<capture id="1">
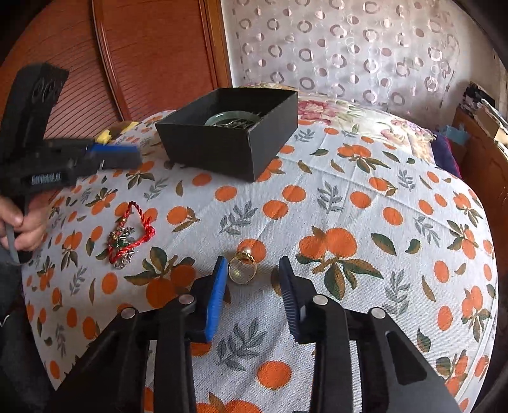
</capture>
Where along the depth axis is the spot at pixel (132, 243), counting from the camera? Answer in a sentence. The distance between the camera and the spot at pixel (132, 243) comes out to 6.0 inches.
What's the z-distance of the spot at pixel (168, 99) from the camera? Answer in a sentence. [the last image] The camera sees the spot at pixel (168, 99) at a depth of 34.2 inches.
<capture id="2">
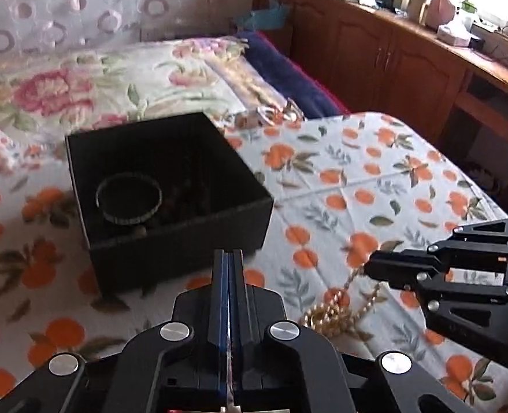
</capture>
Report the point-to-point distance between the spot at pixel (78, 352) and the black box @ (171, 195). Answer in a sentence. Measured in 3D, the distance from the spot at pixel (78, 352) to the black box @ (171, 195) is 5.8 inches.
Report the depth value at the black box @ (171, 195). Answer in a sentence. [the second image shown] The black box @ (171, 195) has a depth from the camera of 11.4 inches.
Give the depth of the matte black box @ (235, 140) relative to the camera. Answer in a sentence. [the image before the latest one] The matte black box @ (235, 140) has a depth from the camera of 6.0 inches.
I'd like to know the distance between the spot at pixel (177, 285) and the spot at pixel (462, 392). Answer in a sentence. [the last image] The actual distance between the spot at pixel (177, 285) and the spot at pixel (462, 392) is close to 9.0 inches.
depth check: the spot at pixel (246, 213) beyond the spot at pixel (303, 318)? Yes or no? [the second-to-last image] Yes.
